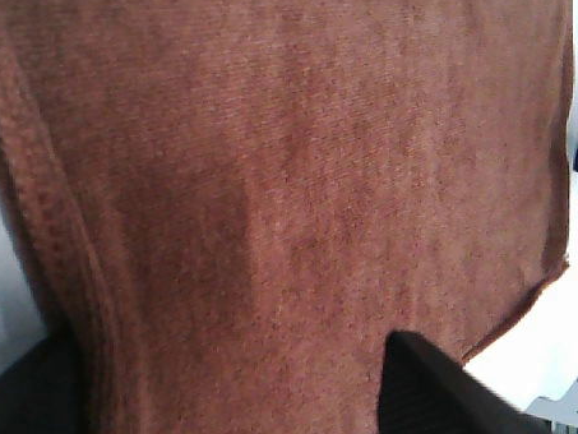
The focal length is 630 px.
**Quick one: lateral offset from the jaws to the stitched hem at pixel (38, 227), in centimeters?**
Left 3.2 cm

